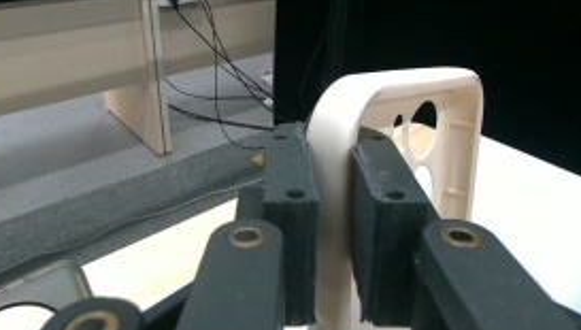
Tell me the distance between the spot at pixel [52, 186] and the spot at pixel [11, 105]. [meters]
0.353 m.

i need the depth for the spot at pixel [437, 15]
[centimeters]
125.9 cm.

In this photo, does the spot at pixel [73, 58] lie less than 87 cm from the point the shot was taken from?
No.

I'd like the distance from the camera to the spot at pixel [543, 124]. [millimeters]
1154 mm.

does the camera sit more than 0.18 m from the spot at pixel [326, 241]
No.

